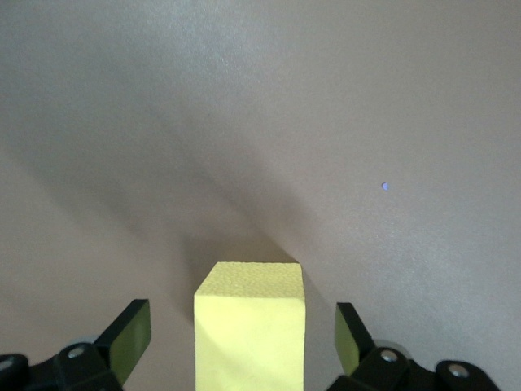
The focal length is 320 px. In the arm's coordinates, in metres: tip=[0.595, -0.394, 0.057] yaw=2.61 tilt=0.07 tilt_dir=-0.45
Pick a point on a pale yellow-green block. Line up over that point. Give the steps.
Pale yellow-green block: at (248, 305)
Where the gripper would land: (243, 317)
Offset right in the image ≈ 0.003 m
Offset up in the image ≈ 0.006 m
Image right, in the arm's axes = (cos(yaw), sin(yaw)) = (cos(2.61), sin(2.61)) = (-0.862, 0.507)
Image up, in the arm's axes = (-sin(yaw), cos(yaw)) = (-0.507, -0.862)
Move = offset right × image right + offset up × image up = 0.003 × (-0.862, 0.507) + 0.006 × (-0.507, -0.862) = (-0.006, -0.004) m
Goal = tip + move = (0.595, -0.394) + (-0.006, -0.004) = (0.589, -0.398) m
Distance to move = √((-0.006)² + (-0.004)²) = 0.007 m
Lined up before moving (within 0.02 m)? 0.007 < 0.02, so yes
